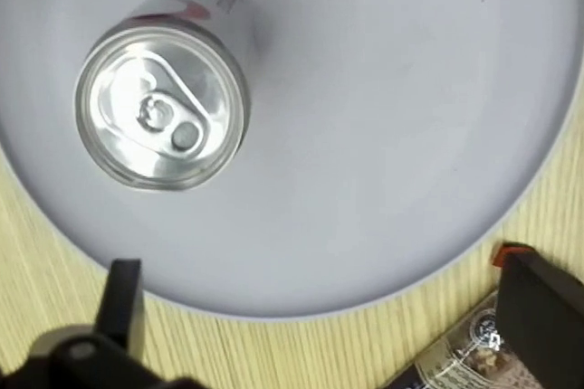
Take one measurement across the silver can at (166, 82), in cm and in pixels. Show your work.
Physical span ≈ 5.2 cm
Opposite edges: (79, 76), (247, 88)
Span in pixels = √((247 - 79)² + (88 - 76)²) = 168 px
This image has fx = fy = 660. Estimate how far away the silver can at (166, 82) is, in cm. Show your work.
Distance from the camera = focal length · physical span / span in pixels = 660 · 5.2 / 168 = 20.4 cm
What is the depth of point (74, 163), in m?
0.33
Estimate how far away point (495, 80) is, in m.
0.29
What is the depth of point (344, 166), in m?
0.32
